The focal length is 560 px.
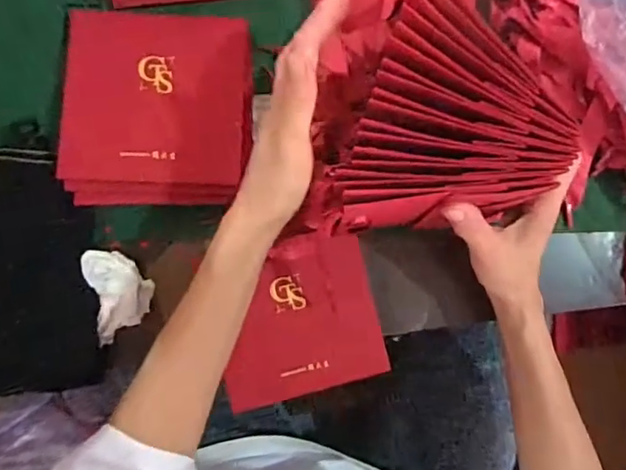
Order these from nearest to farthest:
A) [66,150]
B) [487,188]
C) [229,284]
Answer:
[487,188] → [229,284] → [66,150]

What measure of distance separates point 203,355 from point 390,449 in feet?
0.877

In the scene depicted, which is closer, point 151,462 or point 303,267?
point 151,462

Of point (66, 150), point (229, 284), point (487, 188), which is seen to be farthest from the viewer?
point (66, 150)

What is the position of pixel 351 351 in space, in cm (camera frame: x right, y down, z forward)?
(3.3, 10.0, 48.4)

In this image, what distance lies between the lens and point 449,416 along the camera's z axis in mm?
553

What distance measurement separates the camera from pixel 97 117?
45.3 cm

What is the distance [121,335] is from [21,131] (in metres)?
0.193

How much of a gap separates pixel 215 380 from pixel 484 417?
0.281m

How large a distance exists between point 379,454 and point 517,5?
0.443 m

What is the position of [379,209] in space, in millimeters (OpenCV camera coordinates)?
(47, -18, 401)

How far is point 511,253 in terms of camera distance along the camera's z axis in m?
0.400

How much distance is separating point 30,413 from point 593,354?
79.5 centimetres

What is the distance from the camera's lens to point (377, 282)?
19.39 inches

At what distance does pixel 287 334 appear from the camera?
48.4 cm

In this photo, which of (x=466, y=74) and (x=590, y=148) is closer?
(x=466, y=74)

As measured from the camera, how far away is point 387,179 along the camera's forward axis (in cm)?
36.2

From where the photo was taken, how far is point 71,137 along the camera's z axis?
0.452 m

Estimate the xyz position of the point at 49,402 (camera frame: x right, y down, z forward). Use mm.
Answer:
(-362, 231, 805)

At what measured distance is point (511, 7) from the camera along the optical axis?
466 millimetres

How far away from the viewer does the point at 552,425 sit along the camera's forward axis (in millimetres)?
439

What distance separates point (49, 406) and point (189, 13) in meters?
0.595

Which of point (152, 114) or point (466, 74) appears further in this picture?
point (152, 114)
